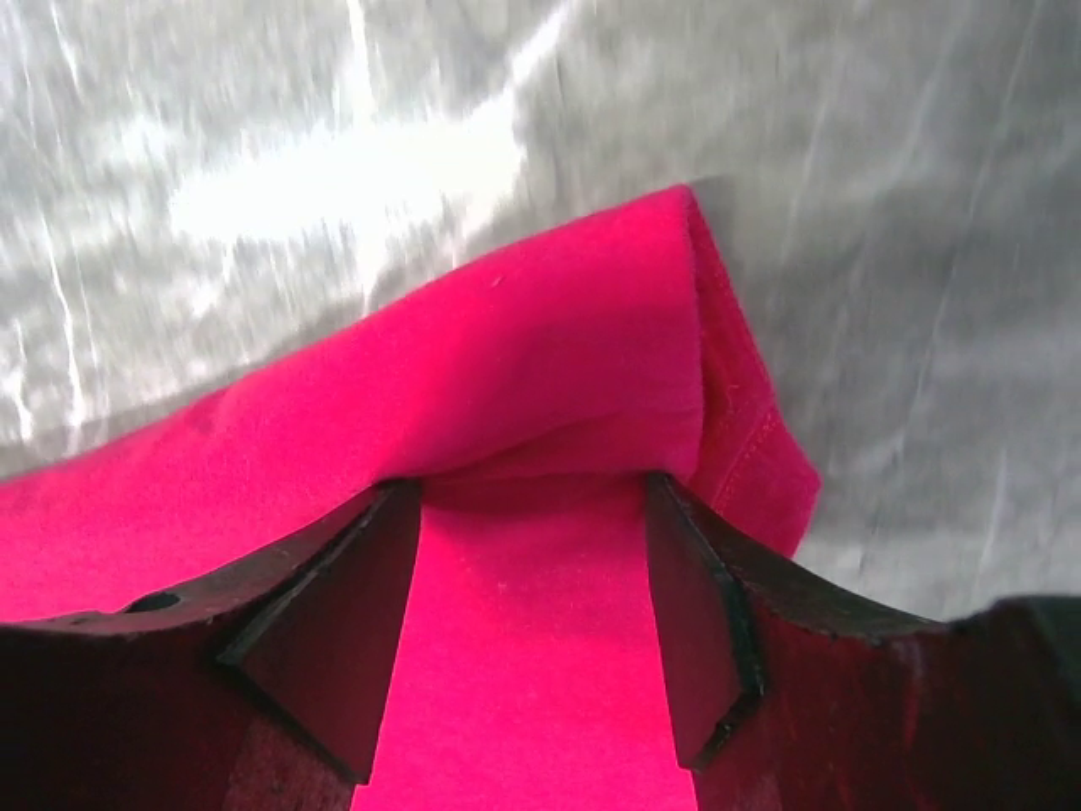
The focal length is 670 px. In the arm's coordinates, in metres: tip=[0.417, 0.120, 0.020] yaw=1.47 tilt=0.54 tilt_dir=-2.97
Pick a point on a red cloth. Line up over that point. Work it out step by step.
Red cloth: pixel (583, 359)
Spot straight below the gripper: (530, 483)
Gap right in the picture ≈ 0.012 m
Gap up in the picture ≈ 0.030 m
Picture right, in the arm's axes = (cos(yaw), sin(yaw)) = (cos(1.47), sin(1.47)) = (0.101, 0.995)
Picture up, in the arm's axes = (-sin(yaw), cos(yaw)) = (-0.995, 0.101)
Move = gap right × picture right + gap up × picture up = 0.012 × (0.101, 0.995) + 0.030 × (-0.995, 0.101) = (-0.029, 0.015) m
New position = tip + move = (0.417, 0.120) + (-0.029, 0.015) = (0.388, 0.135) m
Distance to move = √((-0.029)² + 0.015²) = 0.033 m
Already lined up (within 0.02 m)? 0.033 ≥ 0.02, so no
